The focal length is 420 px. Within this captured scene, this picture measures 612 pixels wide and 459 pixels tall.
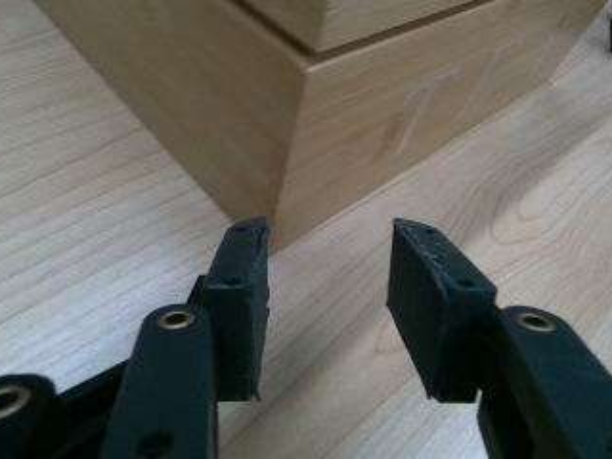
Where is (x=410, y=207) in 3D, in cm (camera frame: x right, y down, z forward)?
(4.3, -0.9, 17.4)

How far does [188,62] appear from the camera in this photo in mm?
121

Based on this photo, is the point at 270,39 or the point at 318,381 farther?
the point at 318,381

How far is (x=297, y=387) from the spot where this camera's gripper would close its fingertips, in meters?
0.040

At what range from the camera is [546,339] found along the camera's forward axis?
0.209 ft

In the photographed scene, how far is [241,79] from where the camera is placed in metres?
0.105

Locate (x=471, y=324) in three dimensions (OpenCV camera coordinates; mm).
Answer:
(28, 16, 73)

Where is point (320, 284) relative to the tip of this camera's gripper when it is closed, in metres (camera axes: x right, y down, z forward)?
(0.000, 0.011, 0.029)

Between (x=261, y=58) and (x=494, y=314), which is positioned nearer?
(x=494, y=314)

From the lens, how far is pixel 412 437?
4.70 inches

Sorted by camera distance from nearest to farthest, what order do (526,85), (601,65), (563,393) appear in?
(563,393) < (526,85) < (601,65)

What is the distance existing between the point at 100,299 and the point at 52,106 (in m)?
0.093

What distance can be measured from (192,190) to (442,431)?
0.381ft

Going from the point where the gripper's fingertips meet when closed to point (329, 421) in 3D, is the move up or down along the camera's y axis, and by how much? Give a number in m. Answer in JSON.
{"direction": "down", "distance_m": 0.047}

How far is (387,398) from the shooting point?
0.124 m

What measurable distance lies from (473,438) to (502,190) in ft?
0.370

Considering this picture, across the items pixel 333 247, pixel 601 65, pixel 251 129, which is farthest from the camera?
pixel 601 65

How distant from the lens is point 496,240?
173 millimetres

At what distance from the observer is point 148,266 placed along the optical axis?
0.133 metres

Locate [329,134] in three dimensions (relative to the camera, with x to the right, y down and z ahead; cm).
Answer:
(0.6, -2.6, 11.4)

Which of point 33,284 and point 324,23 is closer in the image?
point 324,23

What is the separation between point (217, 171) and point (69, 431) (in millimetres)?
95

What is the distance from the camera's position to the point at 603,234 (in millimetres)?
188

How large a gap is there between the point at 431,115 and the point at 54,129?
0.147m

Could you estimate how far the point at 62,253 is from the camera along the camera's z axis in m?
0.130

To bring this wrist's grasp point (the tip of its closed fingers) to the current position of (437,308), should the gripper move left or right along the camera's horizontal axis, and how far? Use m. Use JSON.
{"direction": "right", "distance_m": 0.019}
